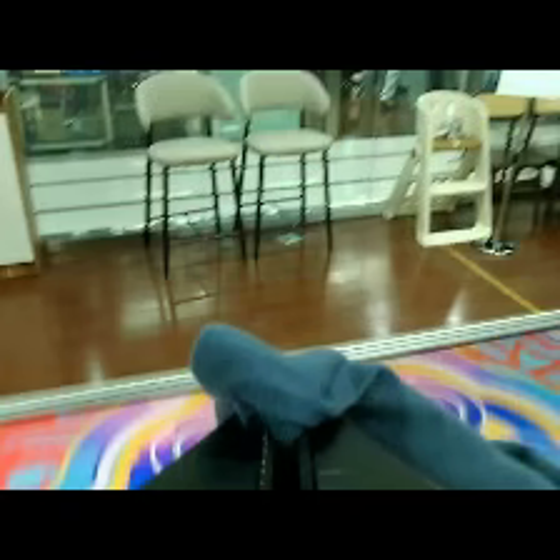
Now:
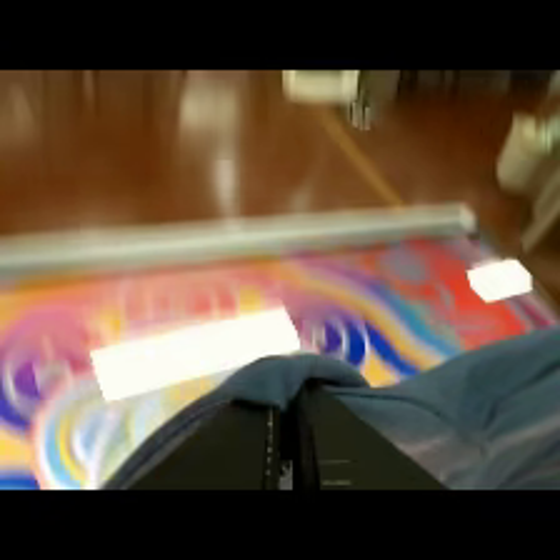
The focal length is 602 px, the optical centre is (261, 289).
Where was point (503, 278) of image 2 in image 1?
out of view
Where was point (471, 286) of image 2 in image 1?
out of view
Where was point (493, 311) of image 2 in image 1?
out of view
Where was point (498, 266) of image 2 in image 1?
out of view
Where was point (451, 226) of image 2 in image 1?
out of view
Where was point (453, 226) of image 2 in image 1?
out of view
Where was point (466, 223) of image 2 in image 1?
out of view
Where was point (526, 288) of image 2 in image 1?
out of view
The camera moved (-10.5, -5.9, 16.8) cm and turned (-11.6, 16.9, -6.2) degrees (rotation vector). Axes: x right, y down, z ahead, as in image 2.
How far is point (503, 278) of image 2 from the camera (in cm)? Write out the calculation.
Match in image 1: out of view, so can't triangulate
Depth by eye ≈ 123.2 cm
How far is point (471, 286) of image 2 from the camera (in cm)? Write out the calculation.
Match in image 1: out of view, so can't triangulate
Depth by eye ≈ 118.8 cm
